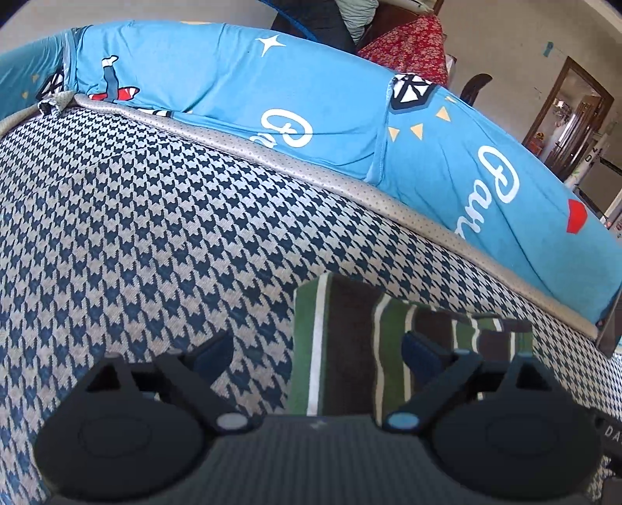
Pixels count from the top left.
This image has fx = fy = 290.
What's the distance from my viewpoint to the spot at pixel (200, 173)? Report lengths in millimeters. Tell me briefly.
The spot at pixel (200, 173) has a depth from the camera of 310 millimeters.

What's the distance from my viewpoint to the spot at pixel (492, 63)? Report lengths in millimeters. Tell me briefly.
The spot at pixel (492, 63) has a depth from the camera of 2414 millimeters.

What's the distance from my viewpoint to the spot at pixel (202, 235)? Report lengths in millimeters. Tell me briefly.
The spot at pixel (202, 235) has a depth from the camera of 254 millimeters.

What's the distance from my viewpoint to the spot at pixel (355, 336)? Report lengths in millimeters. Tell me briefly.
The spot at pixel (355, 336) has a depth from the camera of 193 millimeters.

What's the distance from my viewpoint to the spot at pixel (554, 160)? Report lengths in millimeters. Tell me briefly.
The spot at pixel (554, 160) has a depth from the camera of 3020 millimeters.

What's the distance from my viewpoint to the spot at pixel (248, 183)? Report lengths in millimeters. Tell me briefly.
The spot at pixel (248, 183) has a depth from the camera of 322 millimeters.

The spot at pixel (562, 268) — depth? Report lengths in millimeters. Tell me briefly.
The spot at pixel (562, 268) lies at roughly 353 millimeters from the camera.

